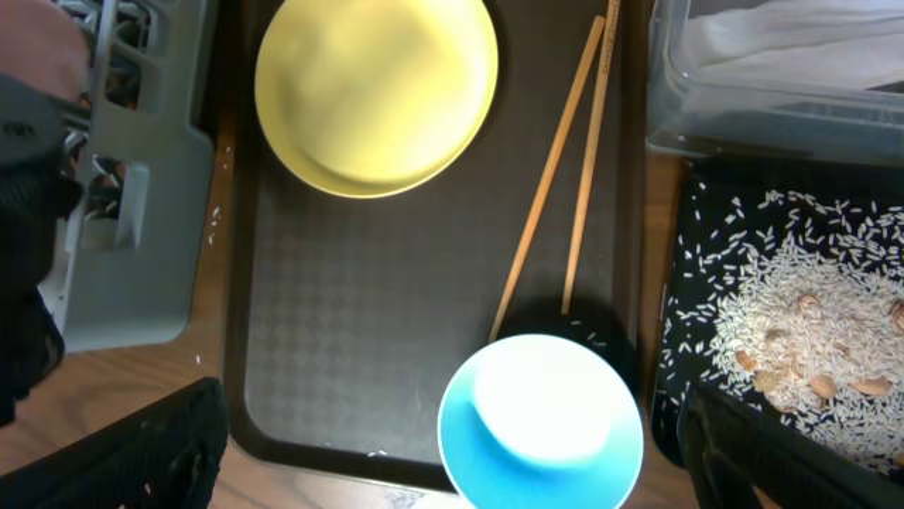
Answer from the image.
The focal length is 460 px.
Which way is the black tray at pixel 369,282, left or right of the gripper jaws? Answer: Left!
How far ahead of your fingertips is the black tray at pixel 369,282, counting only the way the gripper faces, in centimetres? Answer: Approximately 23.2 centimetres.
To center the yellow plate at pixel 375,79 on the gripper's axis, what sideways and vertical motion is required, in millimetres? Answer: The gripper should go 58 millimetres left and 46 millimetres up.
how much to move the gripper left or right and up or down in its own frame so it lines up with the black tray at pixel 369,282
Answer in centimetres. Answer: The sideways and vertical offset from the gripper's axis to the black tray at pixel 369,282 is 6.0 centimetres left and 9.2 centimetres down.
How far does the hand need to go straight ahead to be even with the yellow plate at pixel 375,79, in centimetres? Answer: 29.9 centimetres in the pointing direction.
